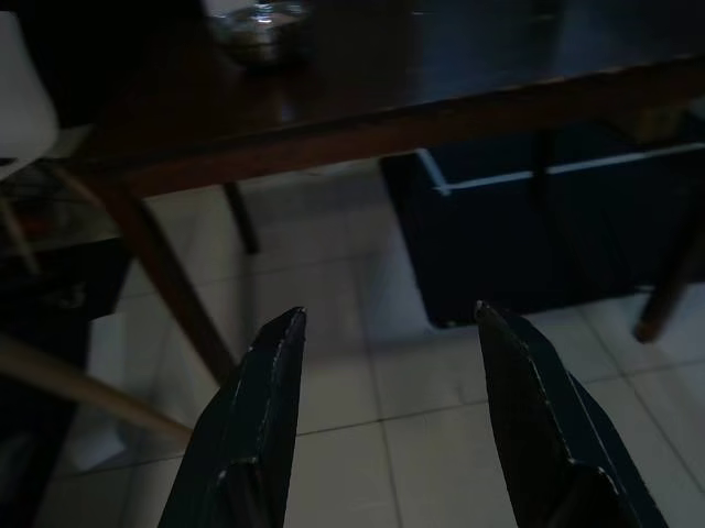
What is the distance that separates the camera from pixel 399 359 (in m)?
1.00

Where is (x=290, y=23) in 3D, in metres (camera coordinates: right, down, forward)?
(-0.092, -0.323, 0.607)

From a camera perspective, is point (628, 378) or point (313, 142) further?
point (628, 378)

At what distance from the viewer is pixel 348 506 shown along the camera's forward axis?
802 millimetres

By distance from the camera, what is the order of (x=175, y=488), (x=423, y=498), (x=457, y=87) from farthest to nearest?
1. (x=423, y=498)
2. (x=457, y=87)
3. (x=175, y=488)

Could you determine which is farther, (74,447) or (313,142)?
(74,447)

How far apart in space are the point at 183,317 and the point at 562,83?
0.62 m

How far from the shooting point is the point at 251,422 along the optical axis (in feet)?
0.24

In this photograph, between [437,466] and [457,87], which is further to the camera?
[437,466]

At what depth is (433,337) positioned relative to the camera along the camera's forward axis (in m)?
1.04

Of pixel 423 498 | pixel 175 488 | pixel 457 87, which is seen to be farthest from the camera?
pixel 423 498

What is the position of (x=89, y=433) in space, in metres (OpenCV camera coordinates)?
(-0.573, 0.369, 0.955)

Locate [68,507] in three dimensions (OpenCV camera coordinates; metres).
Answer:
(-0.545, 0.465, 0.844)

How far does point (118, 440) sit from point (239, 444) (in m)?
1.05

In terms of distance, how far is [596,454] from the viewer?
0.222ft

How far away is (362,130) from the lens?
52.5cm

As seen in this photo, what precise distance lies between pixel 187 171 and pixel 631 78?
527 mm

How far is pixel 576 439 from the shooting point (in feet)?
0.23

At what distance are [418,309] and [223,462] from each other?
105.2 cm

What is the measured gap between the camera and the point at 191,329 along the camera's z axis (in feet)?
2.43

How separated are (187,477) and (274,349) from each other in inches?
1.11

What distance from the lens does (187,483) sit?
6.5 centimetres

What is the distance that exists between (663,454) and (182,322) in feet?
2.84
